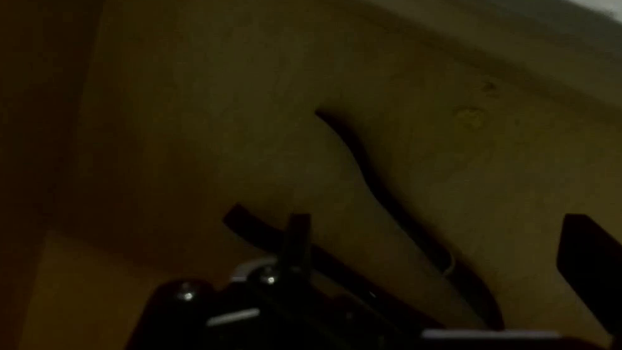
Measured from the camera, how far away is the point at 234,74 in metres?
0.223

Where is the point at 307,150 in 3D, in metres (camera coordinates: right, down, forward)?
(-0.002, -0.012, 0.227)

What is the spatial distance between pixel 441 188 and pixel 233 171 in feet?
0.342

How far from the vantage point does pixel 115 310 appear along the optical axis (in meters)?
0.264

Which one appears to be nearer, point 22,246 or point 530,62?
point 530,62

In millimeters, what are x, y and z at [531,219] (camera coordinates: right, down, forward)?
(110, 22, 221)

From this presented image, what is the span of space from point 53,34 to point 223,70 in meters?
0.070

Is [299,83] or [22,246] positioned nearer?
[299,83]

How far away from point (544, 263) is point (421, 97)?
106mm

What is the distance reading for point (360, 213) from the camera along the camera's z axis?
232 mm

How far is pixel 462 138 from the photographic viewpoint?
0.216 meters

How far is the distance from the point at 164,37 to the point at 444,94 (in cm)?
13.5

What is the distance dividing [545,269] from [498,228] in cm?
3.4

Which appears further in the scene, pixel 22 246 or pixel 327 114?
pixel 22 246

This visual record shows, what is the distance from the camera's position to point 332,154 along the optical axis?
0.742 feet

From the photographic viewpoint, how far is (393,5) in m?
0.123

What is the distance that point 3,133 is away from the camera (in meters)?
0.198

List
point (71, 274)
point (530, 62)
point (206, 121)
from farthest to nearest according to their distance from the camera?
point (71, 274) → point (206, 121) → point (530, 62)

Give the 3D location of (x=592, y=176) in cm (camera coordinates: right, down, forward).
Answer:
(13.5, 0.1, 21.2)

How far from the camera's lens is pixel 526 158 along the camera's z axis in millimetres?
214

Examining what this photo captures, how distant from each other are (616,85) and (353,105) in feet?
0.389

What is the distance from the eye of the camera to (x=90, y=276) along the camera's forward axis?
0.261m

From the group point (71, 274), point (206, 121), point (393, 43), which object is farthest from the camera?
point (71, 274)
